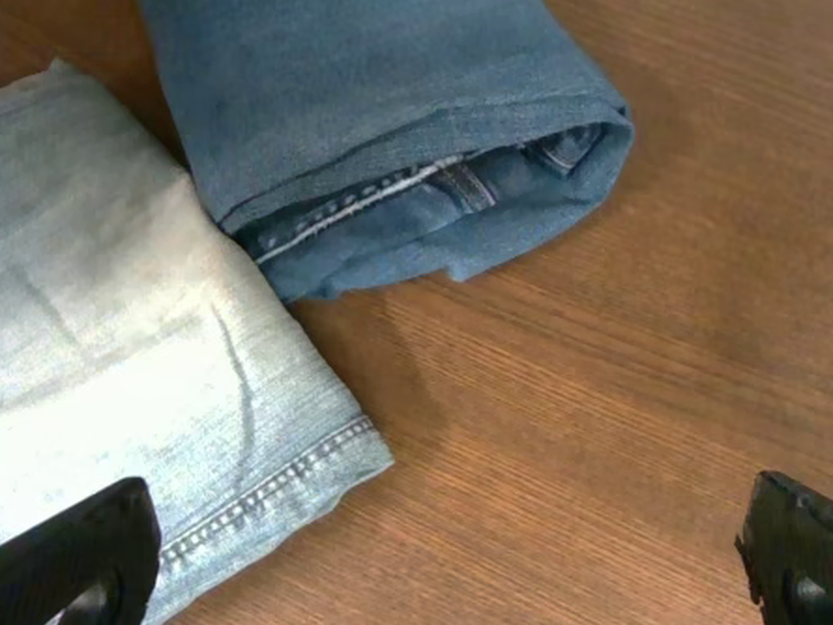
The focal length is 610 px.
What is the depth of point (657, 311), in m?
0.292
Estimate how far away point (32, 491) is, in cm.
23.2
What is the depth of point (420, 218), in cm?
27.3
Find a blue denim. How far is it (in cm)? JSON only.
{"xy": [403, 124], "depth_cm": 25.3}
